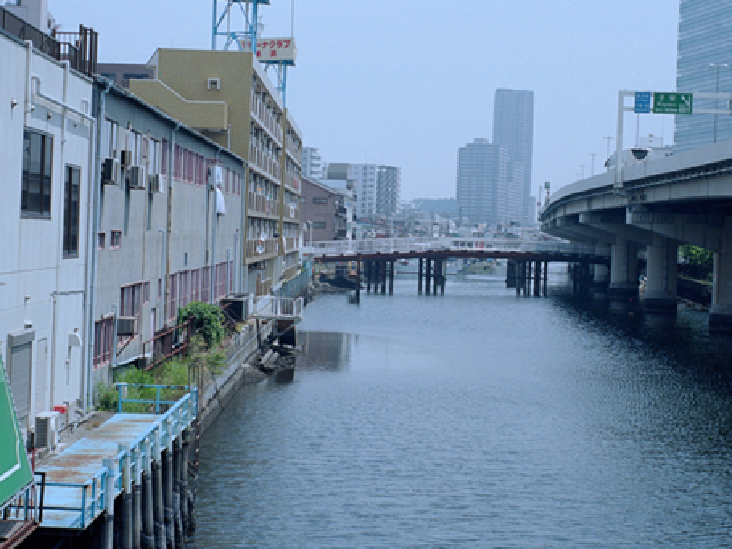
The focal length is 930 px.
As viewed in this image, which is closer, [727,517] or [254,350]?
[727,517]

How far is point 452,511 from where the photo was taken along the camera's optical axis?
19532mm

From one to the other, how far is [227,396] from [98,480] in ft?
55.8

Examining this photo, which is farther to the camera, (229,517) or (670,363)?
(670,363)

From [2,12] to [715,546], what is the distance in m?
16.0

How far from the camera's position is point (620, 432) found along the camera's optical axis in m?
27.7

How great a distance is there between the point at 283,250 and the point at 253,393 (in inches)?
1234

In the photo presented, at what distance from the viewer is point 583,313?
70.8 m

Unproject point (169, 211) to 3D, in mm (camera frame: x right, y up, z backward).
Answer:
(-5892, 1884, -27725)

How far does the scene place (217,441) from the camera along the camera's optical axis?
24284 millimetres

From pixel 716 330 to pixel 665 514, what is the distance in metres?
38.5

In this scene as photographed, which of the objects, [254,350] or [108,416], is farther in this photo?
[254,350]

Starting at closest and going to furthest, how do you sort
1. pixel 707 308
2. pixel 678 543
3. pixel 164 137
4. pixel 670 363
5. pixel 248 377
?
pixel 678 543 → pixel 164 137 → pixel 248 377 → pixel 670 363 → pixel 707 308

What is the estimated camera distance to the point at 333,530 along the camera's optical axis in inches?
712

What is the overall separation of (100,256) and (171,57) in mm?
24722

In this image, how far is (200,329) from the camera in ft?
101

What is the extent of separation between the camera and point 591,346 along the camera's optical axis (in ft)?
160

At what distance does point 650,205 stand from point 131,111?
125ft

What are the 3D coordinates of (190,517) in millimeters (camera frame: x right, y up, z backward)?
(-3326, -4601, -17671)

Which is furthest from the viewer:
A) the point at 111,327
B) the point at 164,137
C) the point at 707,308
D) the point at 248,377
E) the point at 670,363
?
the point at 707,308

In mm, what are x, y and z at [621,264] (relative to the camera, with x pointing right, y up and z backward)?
(22011, 844, -80320)

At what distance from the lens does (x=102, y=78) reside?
19802 mm

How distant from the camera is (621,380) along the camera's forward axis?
37.5m
